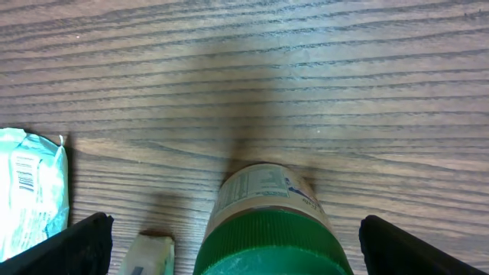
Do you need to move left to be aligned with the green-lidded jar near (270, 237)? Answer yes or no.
No
